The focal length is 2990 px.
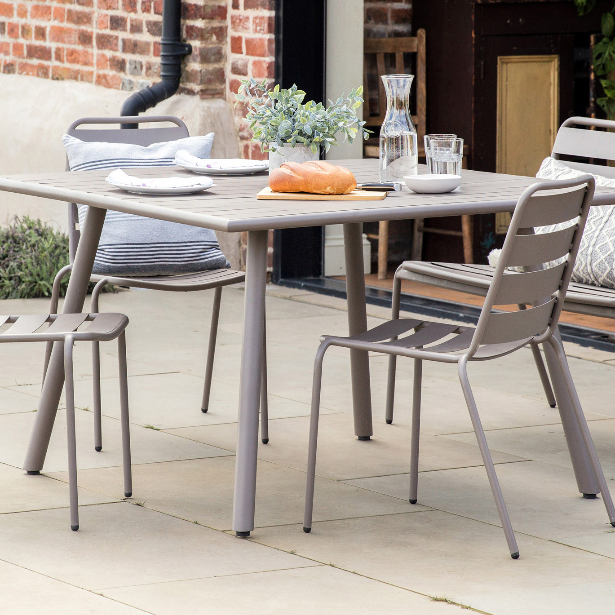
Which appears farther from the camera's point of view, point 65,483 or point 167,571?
point 65,483

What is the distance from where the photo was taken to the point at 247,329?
6.59 meters

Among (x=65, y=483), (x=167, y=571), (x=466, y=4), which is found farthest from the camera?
(x=466, y=4)

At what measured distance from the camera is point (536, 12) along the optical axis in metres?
12.7

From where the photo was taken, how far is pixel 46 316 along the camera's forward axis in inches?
288

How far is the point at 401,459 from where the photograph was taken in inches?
313

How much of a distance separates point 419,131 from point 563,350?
576 centimetres

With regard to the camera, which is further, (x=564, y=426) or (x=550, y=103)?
(x=550, y=103)

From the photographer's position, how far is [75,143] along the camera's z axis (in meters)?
8.60

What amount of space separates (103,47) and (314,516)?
709 cm

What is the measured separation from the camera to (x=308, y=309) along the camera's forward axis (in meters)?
11.9

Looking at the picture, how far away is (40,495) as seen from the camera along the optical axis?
7240 mm

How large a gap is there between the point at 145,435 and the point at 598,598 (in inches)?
104

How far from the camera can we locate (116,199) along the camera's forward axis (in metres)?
6.82

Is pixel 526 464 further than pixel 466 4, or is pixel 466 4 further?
pixel 466 4

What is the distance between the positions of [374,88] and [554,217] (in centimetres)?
667

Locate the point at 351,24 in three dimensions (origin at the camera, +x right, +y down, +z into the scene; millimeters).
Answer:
(183, -1188, 12562)

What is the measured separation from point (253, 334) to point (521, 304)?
0.78 metres

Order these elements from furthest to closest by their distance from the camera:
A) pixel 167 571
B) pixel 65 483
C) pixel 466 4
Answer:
pixel 466 4, pixel 65 483, pixel 167 571

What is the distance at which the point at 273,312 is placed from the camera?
1171cm

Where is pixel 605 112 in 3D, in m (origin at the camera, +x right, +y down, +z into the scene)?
(1.32, -0.87, 13.25)

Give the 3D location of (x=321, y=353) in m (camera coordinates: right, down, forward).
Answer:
(0.03, 0.10, 6.57)

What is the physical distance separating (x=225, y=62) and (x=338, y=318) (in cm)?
192
